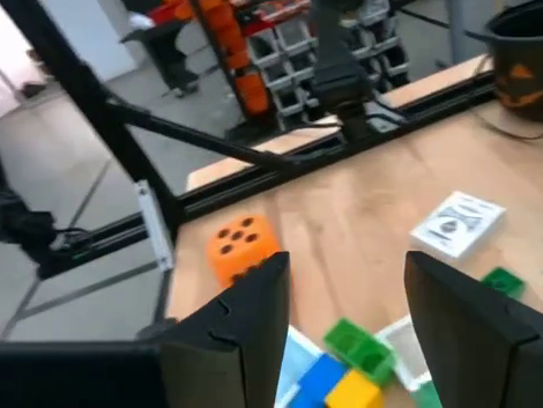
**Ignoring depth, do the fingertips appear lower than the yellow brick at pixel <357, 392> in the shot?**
no

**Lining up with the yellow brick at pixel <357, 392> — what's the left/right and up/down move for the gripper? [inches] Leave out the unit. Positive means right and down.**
[+1.1, +8.0]

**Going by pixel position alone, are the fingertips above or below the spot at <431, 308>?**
above

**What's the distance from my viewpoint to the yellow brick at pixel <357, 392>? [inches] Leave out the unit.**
12.3

